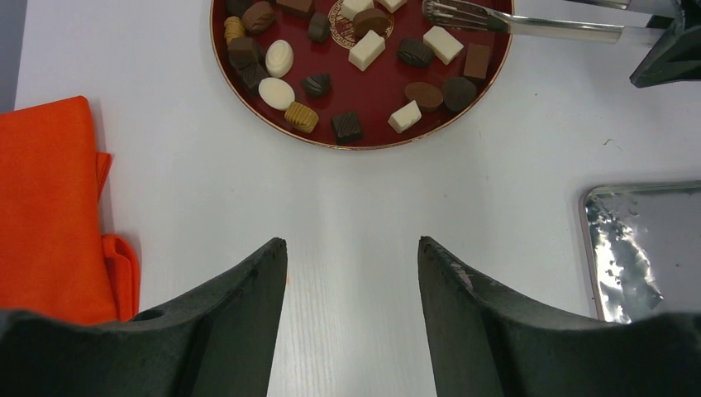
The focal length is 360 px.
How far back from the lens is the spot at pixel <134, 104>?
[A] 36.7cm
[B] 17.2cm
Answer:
A
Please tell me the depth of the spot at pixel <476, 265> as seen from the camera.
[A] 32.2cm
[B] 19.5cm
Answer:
A
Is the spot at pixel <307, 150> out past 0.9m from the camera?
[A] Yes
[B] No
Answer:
B
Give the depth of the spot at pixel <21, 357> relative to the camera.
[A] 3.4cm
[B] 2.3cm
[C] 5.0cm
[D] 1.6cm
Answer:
A
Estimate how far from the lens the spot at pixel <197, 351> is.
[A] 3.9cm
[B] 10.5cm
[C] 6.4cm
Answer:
C
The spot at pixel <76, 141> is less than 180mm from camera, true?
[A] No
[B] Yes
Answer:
A
